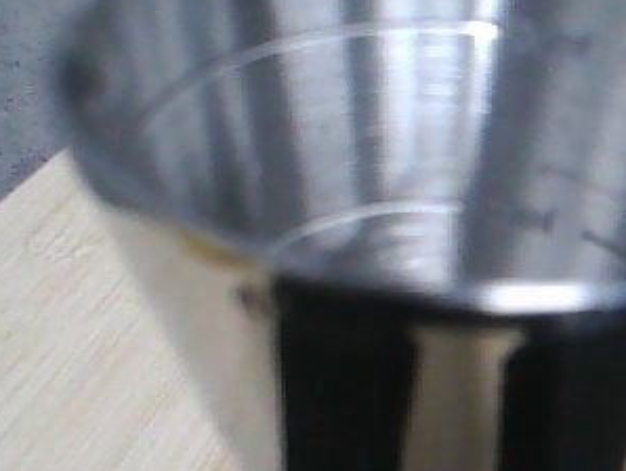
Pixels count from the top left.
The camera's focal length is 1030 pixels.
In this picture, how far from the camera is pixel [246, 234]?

~10.0 cm.

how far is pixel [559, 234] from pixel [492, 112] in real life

~1.4 cm.

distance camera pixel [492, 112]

~10.4 cm.

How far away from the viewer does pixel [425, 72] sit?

~10.3 cm.

